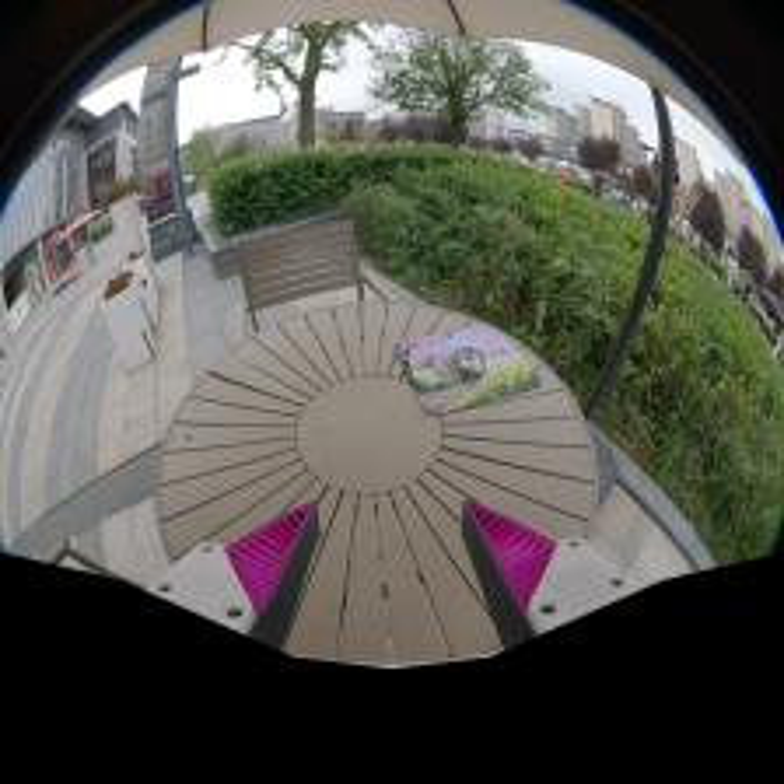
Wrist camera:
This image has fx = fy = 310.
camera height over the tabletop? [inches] 16.7
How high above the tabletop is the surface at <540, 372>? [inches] 0.0
